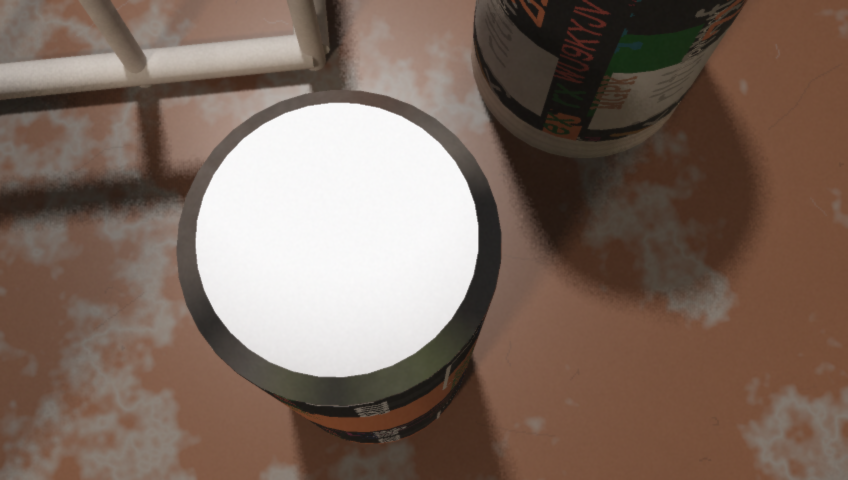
distance camera the can at (x=343, y=260)
Use cm. A rough figure will do. Digits only.
16
How far is pixel (x=814, y=325) away from the can at (x=343, y=260), in cm? A rough figure will do. Digits only.
18
Guess how far pixel (x=210, y=279) is from the lens. Use cm. A rough figure will do. Digits only.
16
What depth would a depth sensor at the camera report for pixel (x=411, y=315), in cm? A rough figure will do. Digits only.
16
Not the pixel distance, the real one: how far is pixel (x=210, y=279) from pixel (x=474, y=329), in cm? A rough figure will do. Digits only.
4
So is pixel (x=814, y=325) further from the camera than 60 cm, would you say? (Y/N)
N.
Depth to pixel (x=474, y=329), please. Use cm. A rough figure will do. Digits only.
16
